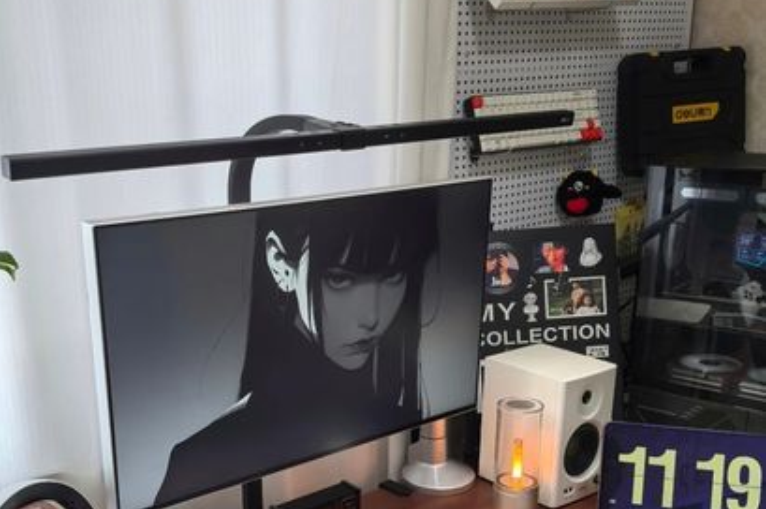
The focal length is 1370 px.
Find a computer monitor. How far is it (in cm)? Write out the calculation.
Location: (281, 334)
Endpoints: (102, 397), (484, 259)
Size in the image = sqrt((484 - 102)^2 + (397 - 259)^2) = 406 px
Physical size: about 46.8 cm
Depth = focal length * physical size / size in the image = 1370 * 46.8 / 406 = 157.9 cm
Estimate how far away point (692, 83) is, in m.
2.242
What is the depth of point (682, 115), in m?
2.243
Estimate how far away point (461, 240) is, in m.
1.736
